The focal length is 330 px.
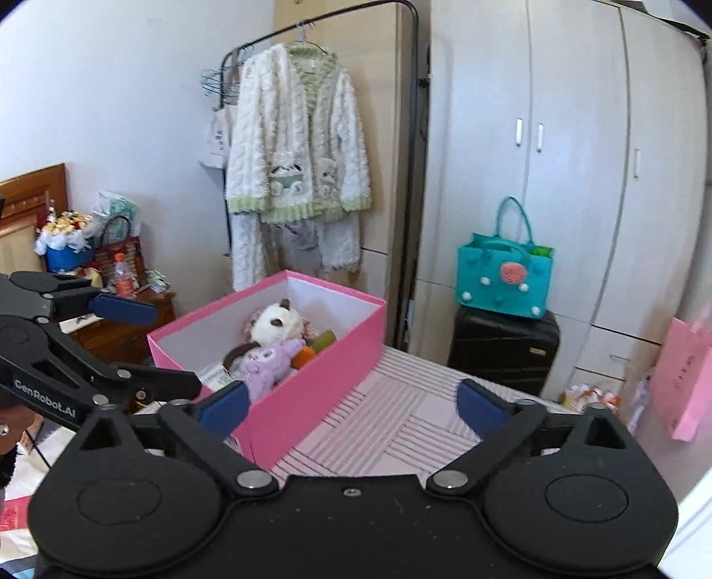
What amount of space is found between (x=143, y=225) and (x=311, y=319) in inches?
44.89

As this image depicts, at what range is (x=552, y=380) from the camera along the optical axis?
3.693 ft

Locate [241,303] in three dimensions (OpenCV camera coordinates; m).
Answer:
(-0.173, -0.009, 0.506)

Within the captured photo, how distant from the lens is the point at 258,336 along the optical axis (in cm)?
47.3

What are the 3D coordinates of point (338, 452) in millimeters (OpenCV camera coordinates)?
(-15, 172, 374)

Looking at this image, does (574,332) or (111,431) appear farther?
(574,332)

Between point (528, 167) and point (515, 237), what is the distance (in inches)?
9.74

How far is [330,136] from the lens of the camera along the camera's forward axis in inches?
43.46

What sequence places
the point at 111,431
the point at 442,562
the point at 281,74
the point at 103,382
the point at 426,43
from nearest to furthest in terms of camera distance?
the point at 442,562, the point at 111,431, the point at 103,382, the point at 281,74, the point at 426,43

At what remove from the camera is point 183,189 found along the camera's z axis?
1342mm

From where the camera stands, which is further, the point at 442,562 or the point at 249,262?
the point at 249,262

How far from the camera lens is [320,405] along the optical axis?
0.40 m

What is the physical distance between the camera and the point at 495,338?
0.95 m

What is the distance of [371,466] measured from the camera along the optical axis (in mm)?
356

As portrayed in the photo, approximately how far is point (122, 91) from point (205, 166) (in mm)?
589

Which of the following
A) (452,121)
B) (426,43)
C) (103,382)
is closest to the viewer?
(103,382)

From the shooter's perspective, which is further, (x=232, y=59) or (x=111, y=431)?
(x=232, y=59)

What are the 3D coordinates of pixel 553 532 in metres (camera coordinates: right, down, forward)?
(0.032, 0.035, 0.035)

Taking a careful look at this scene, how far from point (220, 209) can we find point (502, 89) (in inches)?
54.19

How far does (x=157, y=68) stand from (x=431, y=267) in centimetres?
145.8

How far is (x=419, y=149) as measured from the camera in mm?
1283

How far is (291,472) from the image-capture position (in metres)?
0.34

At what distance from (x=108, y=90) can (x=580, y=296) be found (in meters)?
1.98
